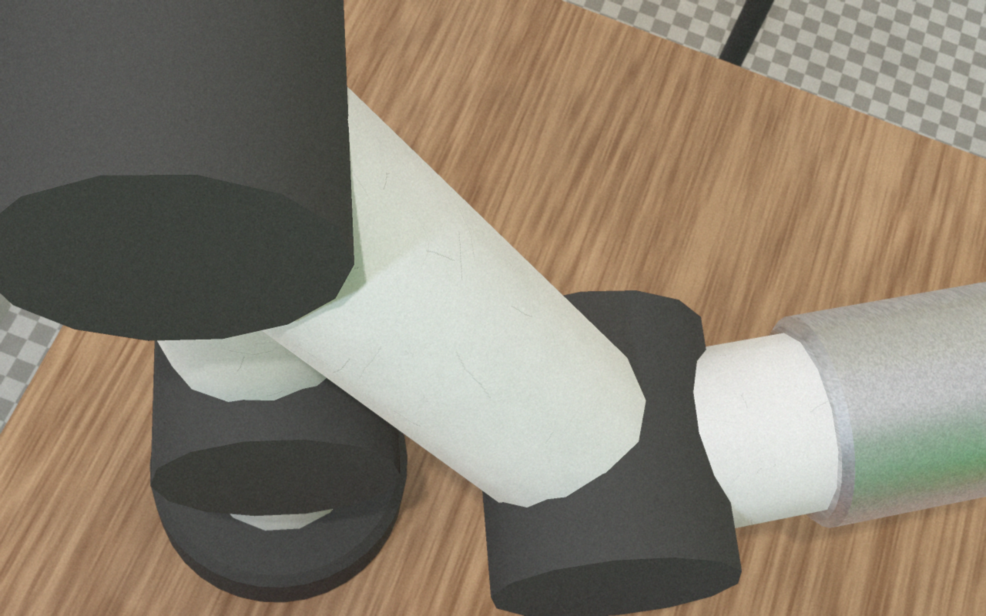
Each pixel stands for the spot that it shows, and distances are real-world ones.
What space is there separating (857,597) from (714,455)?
213 millimetres

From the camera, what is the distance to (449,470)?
1.921 feet

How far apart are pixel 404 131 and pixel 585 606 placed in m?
0.299

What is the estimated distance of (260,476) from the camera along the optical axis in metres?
0.424

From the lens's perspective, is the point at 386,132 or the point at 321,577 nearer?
the point at 386,132

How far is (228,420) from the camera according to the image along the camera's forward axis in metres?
0.397

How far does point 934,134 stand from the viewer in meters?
1.750

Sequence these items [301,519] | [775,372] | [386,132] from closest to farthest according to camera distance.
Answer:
[386,132]
[775,372]
[301,519]

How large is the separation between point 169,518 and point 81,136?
0.978ft

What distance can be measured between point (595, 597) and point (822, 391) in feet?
0.324

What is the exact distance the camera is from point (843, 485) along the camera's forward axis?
42.0 centimetres

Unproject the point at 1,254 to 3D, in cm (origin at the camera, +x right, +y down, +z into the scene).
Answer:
(-10.3, -1.1, 27.7)

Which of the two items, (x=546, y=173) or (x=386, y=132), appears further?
(x=546, y=173)

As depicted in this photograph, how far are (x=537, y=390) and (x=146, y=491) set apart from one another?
261 millimetres

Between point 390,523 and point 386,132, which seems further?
point 390,523

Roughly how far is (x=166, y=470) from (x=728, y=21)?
1504 mm

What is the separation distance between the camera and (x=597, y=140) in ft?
2.201

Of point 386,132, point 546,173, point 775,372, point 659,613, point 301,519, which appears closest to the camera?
point 386,132

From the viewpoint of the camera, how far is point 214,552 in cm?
52.2

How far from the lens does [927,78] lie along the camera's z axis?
5.867 ft

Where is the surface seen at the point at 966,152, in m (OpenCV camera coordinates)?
(0.251, -0.082, 0.698)

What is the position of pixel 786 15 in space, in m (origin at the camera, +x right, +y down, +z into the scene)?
(0.402, -0.402, 1.804)

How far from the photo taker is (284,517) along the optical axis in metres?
0.515
